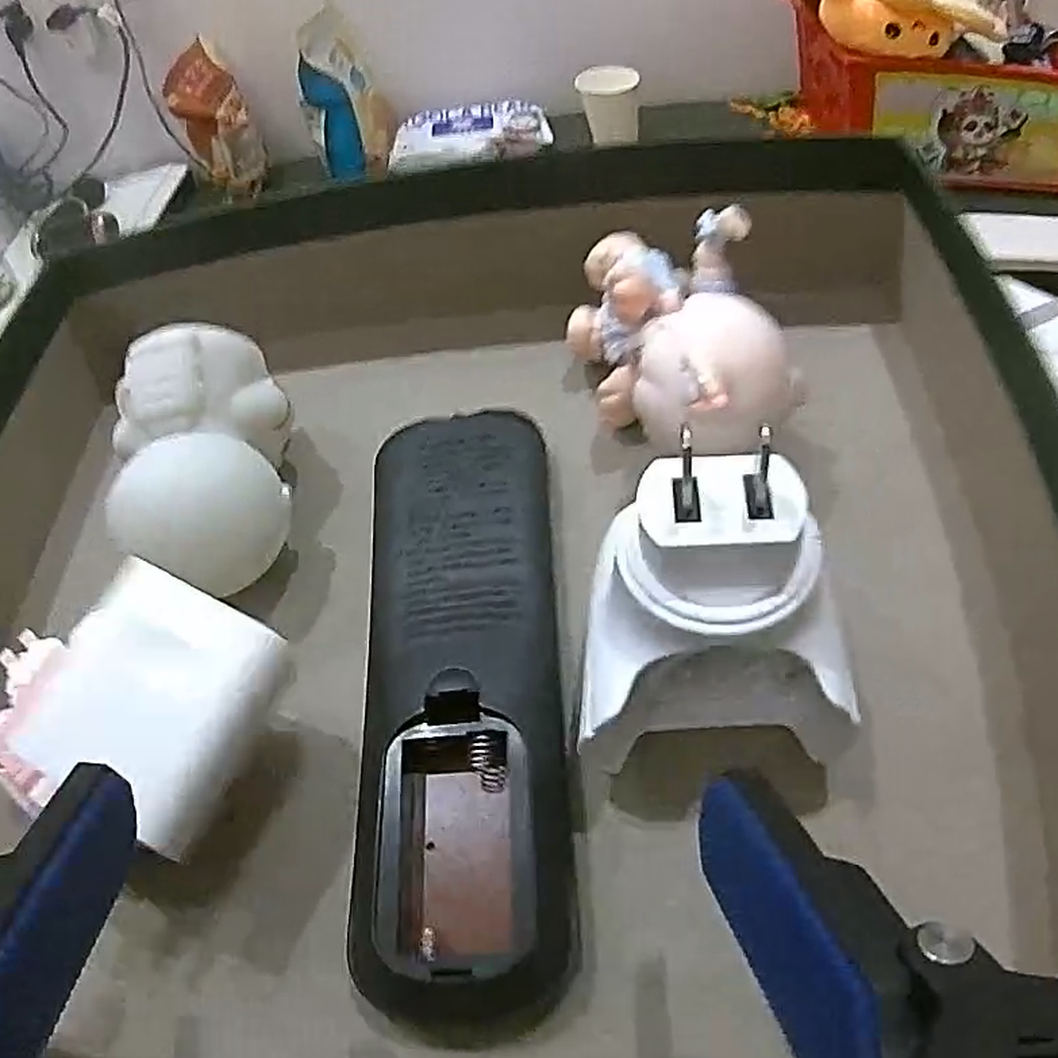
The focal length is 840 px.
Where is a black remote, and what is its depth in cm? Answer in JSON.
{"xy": [462, 928], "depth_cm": 14.6}
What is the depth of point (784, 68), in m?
0.856
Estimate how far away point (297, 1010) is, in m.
0.156
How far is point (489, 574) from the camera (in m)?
0.189
